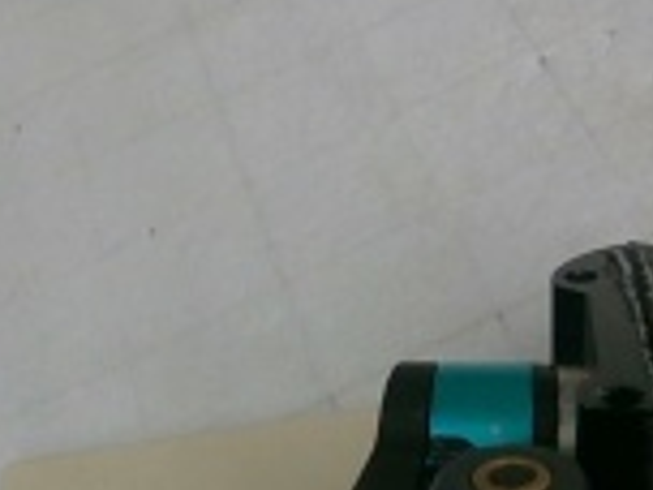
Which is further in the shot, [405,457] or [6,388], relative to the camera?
[6,388]

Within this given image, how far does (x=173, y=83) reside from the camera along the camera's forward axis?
0.164m

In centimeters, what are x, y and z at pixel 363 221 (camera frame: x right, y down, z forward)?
(0.6, -0.3, 13.5)

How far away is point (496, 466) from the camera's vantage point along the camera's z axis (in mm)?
67

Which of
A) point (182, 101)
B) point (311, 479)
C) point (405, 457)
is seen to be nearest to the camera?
point (405, 457)

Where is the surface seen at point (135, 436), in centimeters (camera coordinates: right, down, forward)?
(-2.4, 2.5, 13.0)

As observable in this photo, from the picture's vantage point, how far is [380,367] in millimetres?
122

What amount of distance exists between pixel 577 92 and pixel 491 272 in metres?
0.032

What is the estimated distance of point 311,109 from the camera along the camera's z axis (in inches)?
5.91

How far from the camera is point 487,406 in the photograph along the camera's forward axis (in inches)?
3.12

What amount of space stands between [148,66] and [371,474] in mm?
109

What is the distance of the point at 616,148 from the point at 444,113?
0.027 m

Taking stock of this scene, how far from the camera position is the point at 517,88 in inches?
5.41

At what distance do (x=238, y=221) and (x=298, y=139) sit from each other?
1.6cm

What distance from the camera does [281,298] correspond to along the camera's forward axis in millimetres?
133

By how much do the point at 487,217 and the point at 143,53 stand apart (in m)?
0.074

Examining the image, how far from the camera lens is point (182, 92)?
0.163 meters

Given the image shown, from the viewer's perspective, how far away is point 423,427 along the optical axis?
7.9 cm

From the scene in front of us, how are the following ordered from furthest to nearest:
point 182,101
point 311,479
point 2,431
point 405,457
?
1. point 182,101
2. point 2,431
3. point 311,479
4. point 405,457

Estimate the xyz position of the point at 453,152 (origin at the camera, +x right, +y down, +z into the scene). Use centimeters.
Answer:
(1.9, -1.3, 13.5)

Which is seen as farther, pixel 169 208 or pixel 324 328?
pixel 169 208

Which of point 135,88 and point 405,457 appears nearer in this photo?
point 405,457
